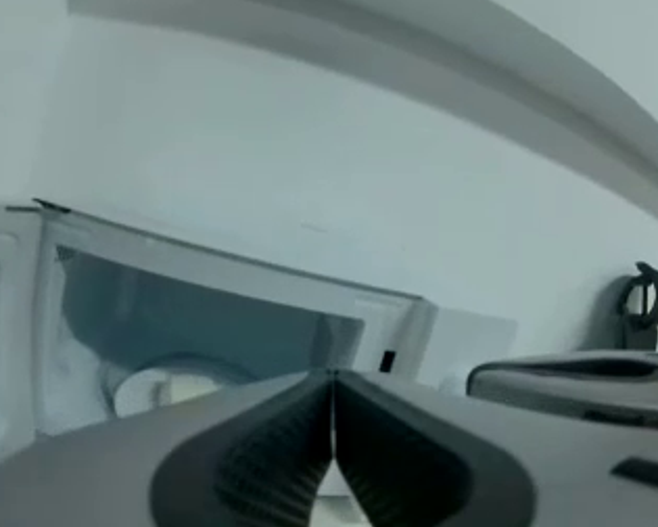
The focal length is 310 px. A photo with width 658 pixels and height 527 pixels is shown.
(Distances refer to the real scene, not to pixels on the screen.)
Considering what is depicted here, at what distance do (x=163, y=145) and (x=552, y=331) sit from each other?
946mm

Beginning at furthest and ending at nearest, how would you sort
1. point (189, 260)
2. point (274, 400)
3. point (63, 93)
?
point (63, 93) → point (189, 260) → point (274, 400)

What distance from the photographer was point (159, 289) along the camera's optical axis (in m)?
0.474

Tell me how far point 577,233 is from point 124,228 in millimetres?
893

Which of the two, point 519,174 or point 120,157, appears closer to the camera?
point 120,157

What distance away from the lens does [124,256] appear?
232 mm

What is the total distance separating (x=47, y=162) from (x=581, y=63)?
3.370ft

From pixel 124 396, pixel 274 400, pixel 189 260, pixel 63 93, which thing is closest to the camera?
pixel 274 400

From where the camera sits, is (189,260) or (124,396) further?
(124,396)

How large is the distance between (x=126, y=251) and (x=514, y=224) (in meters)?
0.690

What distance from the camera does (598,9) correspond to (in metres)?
0.401

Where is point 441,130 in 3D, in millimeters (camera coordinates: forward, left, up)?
(554, -220, 254)

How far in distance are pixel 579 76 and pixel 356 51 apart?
47.4cm

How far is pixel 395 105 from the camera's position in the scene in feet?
1.738

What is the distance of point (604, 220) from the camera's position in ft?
2.209

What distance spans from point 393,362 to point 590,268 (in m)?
0.742

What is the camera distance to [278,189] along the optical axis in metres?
0.523

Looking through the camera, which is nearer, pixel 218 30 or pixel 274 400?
pixel 274 400

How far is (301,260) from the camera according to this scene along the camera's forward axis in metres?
0.553

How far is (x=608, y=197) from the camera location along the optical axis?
0.666 meters

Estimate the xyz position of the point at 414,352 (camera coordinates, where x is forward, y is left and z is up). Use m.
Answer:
(0.268, -0.074, -0.078)

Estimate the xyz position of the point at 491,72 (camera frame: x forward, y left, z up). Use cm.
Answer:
(54.8, -35.1, 40.1)

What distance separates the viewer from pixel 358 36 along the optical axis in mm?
492
